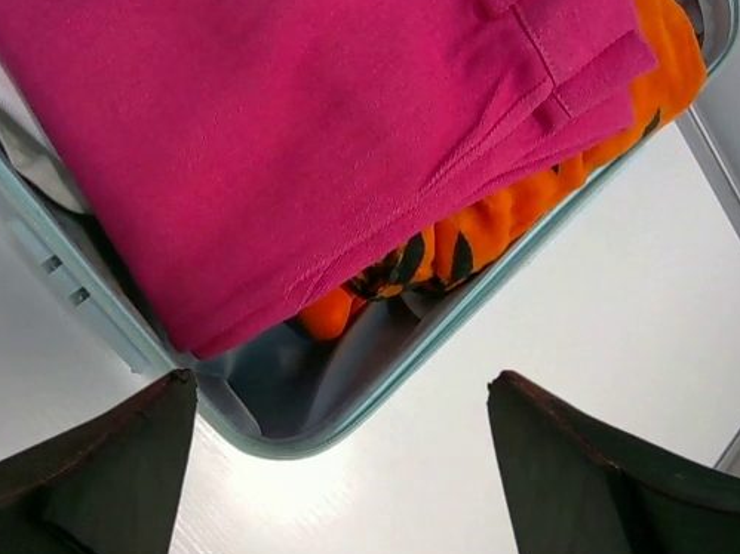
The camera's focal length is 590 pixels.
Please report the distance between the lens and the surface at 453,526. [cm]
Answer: 41.6 cm.
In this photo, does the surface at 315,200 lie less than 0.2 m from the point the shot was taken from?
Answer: No.
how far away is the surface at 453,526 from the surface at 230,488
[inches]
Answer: 6.6 in.
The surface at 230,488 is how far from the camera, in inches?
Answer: 13.9 in.
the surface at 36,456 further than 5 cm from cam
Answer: Yes.
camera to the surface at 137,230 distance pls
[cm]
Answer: 23.5 cm.
